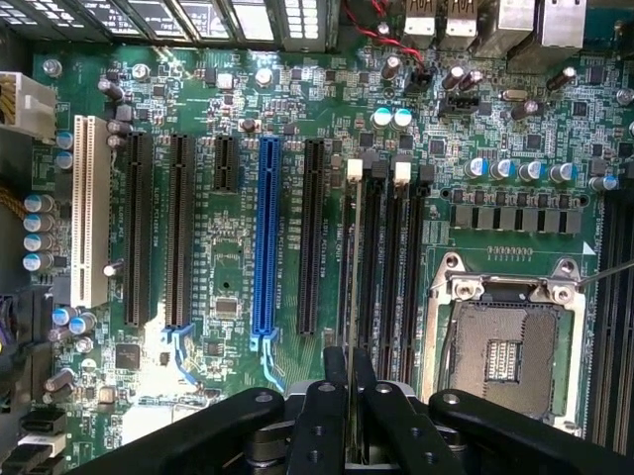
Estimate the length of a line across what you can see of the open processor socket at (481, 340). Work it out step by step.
Actual size ≈ 7.7 cm
Edges: (425, 337), (582, 346)
Size in pixels = sqrt((582 - 425)^2 + (346 - 337)^2) = 157 px
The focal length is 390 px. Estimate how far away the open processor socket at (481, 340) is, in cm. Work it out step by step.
Distance from the camera = focal length * actual size / size in pixels = 390 * 7.7 / 157 = 19.1 cm
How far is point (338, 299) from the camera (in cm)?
18.7
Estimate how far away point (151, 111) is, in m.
0.184
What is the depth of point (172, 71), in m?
0.183
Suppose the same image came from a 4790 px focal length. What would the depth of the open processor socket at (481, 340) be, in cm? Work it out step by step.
Distance from the camera = focal length * actual size / size in pixels = 4790 * 7.7 / 157 = 234.9 cm
